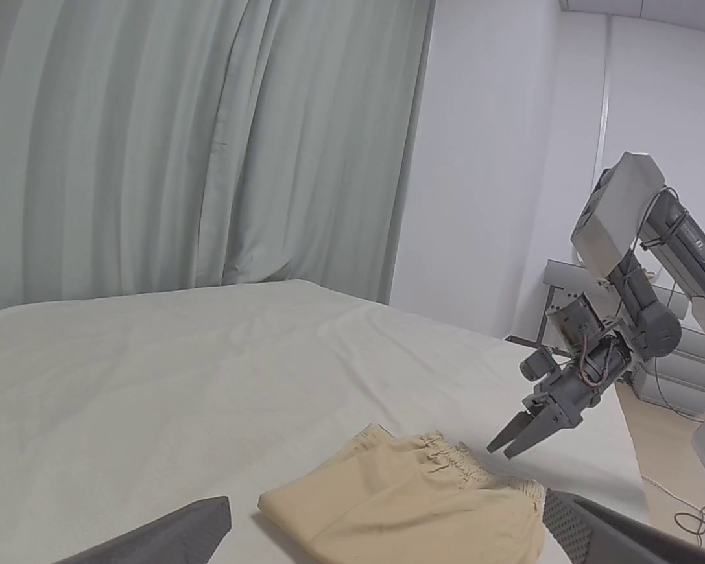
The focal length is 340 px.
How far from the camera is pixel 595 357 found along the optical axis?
13.40 inches

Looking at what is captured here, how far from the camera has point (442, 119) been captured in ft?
6.89

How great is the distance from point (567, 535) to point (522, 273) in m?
2.60

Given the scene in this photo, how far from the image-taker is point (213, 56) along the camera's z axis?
1.14 meters

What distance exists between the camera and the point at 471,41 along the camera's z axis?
1.96 meters

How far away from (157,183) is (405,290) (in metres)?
1.64

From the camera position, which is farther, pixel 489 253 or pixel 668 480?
pixel 489 253

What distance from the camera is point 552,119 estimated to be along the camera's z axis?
7.480ft

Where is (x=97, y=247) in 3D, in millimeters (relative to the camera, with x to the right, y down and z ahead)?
(-838, -136, 976)

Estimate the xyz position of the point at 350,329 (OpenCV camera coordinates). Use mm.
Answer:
(-7, 139, 1000)

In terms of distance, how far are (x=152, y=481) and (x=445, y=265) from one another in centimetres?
205.8

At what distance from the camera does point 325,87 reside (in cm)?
156.2

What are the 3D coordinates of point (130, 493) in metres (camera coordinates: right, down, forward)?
(-0.241, 0.212, 0.277)

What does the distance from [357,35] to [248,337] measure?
169.3 cm

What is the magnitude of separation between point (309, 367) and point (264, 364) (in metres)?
0.09

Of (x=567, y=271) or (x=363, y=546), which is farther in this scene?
(x=567, y=271)

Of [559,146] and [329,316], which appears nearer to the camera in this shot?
[329,316]

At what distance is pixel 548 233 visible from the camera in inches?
92.01

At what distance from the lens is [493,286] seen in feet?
6.61

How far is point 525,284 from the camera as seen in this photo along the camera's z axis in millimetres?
2408

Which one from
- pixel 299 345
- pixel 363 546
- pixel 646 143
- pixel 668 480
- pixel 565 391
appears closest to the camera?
pixel 363 546

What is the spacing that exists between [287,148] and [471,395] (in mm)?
1308

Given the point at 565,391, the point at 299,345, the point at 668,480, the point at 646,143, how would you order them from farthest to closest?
the point at 646,143, the point at 668,480, the point at 299,345, the point at 565,391
